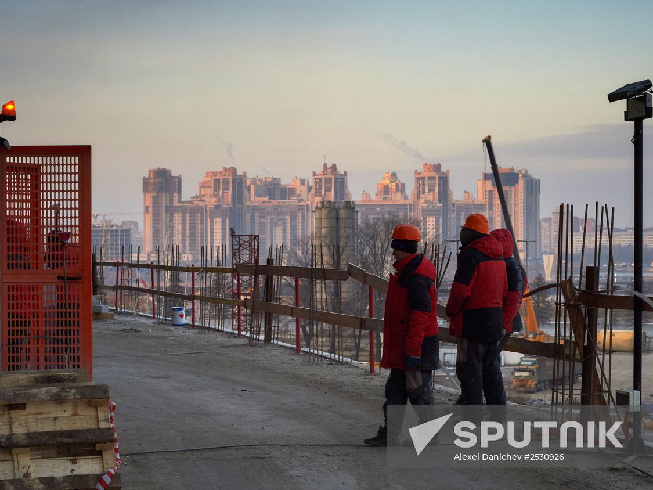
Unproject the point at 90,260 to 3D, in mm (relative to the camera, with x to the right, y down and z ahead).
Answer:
(-1915, 126, 6667)

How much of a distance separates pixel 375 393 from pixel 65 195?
13.8 feet

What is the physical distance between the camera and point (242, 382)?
1011 cm

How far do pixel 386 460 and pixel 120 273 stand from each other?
2175 centimetres

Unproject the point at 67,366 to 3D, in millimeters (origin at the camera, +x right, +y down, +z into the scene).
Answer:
(-2148, 1011, 6818)

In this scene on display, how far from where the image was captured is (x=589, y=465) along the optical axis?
598 cm

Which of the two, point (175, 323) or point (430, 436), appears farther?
point (175, 323)

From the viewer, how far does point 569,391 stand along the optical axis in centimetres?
701

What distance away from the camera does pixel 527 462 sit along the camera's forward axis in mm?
6080

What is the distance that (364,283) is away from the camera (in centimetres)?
1132

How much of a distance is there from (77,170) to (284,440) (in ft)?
9.26

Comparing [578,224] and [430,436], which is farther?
[578,224]

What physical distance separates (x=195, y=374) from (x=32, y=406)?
548 cm

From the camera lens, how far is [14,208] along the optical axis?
6640mm

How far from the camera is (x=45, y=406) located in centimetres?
543

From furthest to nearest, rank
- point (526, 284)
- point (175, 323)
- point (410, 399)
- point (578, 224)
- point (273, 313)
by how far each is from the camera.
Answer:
point (578, 224), point (175, 323), point (273, 313), point (526, 284), point (410, 399)

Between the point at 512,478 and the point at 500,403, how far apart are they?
1384 millimetres

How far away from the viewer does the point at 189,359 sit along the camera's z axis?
12414mm

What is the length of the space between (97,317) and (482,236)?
3.64m

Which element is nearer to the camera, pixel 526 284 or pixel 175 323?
pixel 526 284

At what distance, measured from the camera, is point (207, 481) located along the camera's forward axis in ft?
18.6

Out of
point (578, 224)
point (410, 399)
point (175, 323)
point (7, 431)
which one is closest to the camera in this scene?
point (7, 431)

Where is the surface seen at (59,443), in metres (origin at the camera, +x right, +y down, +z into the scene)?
(-1.69, 1.26, 5.21)
